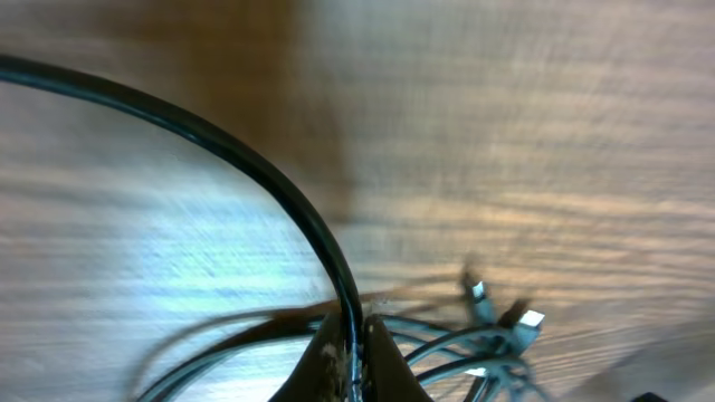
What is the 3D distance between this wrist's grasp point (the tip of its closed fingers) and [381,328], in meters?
0.02

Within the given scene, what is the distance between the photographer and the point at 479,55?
3.73 inches

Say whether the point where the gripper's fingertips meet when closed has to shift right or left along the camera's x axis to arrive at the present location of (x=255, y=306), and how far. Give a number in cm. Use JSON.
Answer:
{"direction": "left", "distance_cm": 3.3}

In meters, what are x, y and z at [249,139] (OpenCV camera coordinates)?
(-0.027, -0.016, 0.091)

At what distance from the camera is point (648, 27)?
102 mm

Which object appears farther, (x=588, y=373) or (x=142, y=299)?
(x=588, y=373)

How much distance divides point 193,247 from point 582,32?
123 millimetres

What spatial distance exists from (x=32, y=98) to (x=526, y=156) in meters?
0.13

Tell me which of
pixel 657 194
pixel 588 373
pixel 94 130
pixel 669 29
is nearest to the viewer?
pixel 94 130

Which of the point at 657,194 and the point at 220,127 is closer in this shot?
the point at 220,127

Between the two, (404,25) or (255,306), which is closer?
(404,25)

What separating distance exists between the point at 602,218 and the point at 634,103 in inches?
1.77

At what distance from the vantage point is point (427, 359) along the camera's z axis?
155 mm

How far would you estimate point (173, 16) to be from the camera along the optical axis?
7.5 centimetres

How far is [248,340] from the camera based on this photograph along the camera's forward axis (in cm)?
12.6

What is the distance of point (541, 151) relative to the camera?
11.5 centimetres

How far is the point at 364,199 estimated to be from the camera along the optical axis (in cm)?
10.8

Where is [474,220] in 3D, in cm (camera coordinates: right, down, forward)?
(3.9, 0.6, 12.3)

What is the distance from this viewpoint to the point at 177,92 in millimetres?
82

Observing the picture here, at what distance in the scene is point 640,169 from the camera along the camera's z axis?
130 millimetres

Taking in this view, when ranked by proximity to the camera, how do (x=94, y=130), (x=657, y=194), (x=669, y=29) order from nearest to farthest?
1. (x=94, y=130)
2. (x=669, y=29)
3. (x=657, y=194)

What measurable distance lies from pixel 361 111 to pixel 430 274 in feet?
0.22

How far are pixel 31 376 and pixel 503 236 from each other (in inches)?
6.31

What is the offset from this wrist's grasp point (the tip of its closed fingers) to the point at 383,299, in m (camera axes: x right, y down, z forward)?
(0.010, 0.002, 0.037)

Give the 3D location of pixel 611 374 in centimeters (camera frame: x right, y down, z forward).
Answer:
(14.6, 10.0, 20.7)

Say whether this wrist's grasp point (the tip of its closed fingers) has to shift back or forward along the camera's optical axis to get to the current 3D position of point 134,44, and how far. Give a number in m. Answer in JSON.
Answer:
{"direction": "back", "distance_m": 0.020}

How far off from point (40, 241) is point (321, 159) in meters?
0.07
